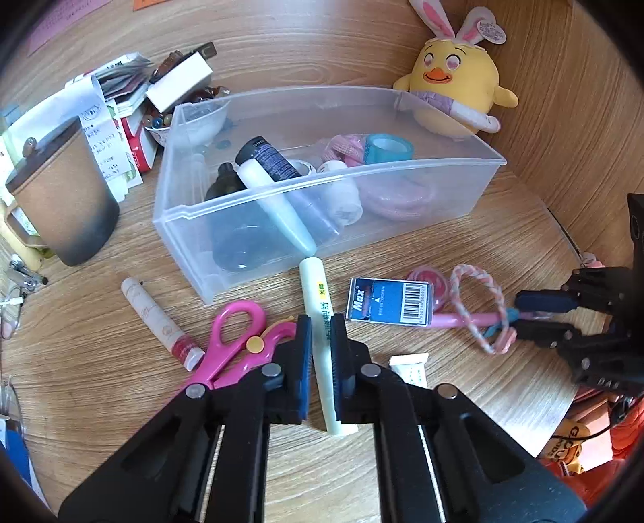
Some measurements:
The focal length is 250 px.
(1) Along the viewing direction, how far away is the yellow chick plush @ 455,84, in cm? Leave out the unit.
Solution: 23.9
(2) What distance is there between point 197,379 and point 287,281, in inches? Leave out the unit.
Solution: 3.3
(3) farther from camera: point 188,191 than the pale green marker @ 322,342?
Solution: Yes
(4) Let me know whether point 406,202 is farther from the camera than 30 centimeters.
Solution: No
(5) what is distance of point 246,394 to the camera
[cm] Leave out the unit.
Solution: 6.5
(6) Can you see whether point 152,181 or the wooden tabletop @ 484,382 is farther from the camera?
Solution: point 152,181
